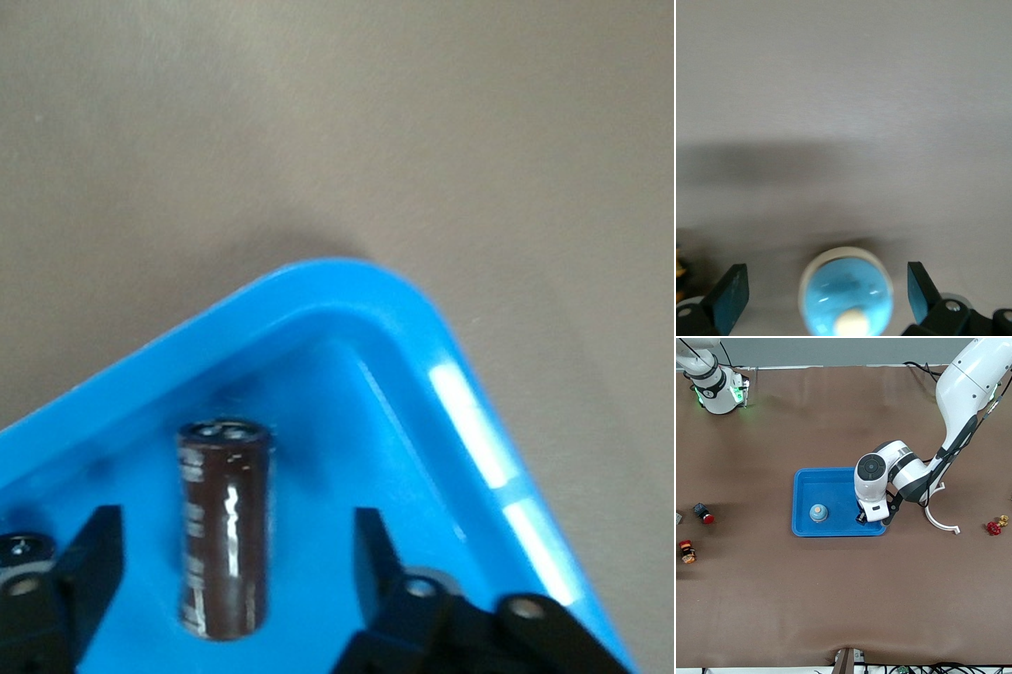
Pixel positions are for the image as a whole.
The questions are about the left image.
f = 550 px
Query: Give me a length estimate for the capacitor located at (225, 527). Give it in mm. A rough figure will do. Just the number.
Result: 66
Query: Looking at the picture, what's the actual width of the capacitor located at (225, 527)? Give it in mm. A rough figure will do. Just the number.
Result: 25
